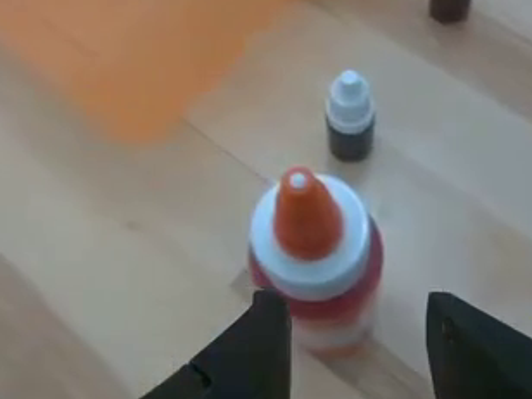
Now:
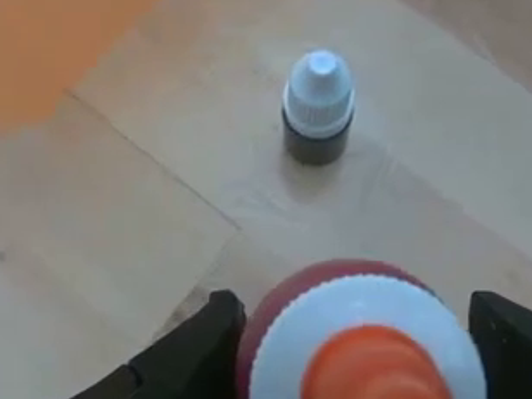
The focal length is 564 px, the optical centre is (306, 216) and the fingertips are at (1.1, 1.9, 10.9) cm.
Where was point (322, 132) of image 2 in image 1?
[353, 127]
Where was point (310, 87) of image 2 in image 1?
[342, 93]
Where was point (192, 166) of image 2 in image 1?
[264, 165]
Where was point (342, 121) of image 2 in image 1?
[367, 120]
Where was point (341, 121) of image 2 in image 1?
[366, 120]
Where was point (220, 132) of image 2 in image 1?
[284, 142]
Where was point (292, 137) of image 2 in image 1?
[334, 137]
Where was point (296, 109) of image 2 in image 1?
[334, 112]
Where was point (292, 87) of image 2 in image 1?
[331, 96]
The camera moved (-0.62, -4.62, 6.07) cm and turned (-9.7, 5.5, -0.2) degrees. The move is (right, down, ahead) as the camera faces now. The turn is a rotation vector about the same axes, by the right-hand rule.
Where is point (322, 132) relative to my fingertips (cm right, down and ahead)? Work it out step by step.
In image 1: (353, 127)
Lens distortion: small
With the camera's turn undone = (353, 127) rotated by (9.7, -5.5, 0.2) degrees = (300, 26)
Parallax in y = 26 - 132 = -106 px
Pixels from centre = 26 - 216 = -190 px
Depth = (focal length * move down - pixels from centre * move ahead) / parallax = (564 * (-4.62) - (-190) * 6.07) / (-106) = (-2605.68 - (-1153.3)) / (-106) = -1452.38 / (-106) = 13.7 cm
Right of the camera = (x - centre x) * depth / focal length = (322 - 306) * 13.7 / 564 = 0.4 cm
Down from the camera = (y - centre y) * depth / focal length = (132 - 216) * 13.7 / 564 = -2.0 cm
Offset = (right, down, depth) - fingertips = (0.4, -2.0, 13.7) - (1.1, 1.9, 10.9) = (-0.7, -3.9, 2.8) cm
Is that point where the fingertips would close? no
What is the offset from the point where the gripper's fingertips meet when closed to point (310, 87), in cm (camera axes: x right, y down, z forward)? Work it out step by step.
In image 1: (342, 93)
Lens distortion: small
With the camera's turn undone = (342, 93) rotated by (9.7, -5.5, 0.2) degrees = (289, -12)
Parallax in y = -12 - 87 = -99 px
Pixels from centre = -12 - 216 = -228 px
Depth = (focal length * move down - pixels from centre * move ahead) / parallax = (564 * (-4.62) - (-228) * 6.07) / (-99) = (-2605.68 - (-1383.96)) / (-99) = -1221.72 / (-99) = 12.3 cm
Right of the camera = (x - centre x) * depth / focal length = (310 - 306) * 12.3 / 564 = 0.1 cm
Down from the camera = (y - centre y) * depth / focal length = (87 - 216) * 12.3 / 564 = -2.8 cm
Offset = (right, down, depth) - fingertips = (0.1, -2.8, 12.3) - (1.1, 1.9, 10.9) = (-1.0, -4.7, 1.4) cm
Is that point where the fingertips would close? no
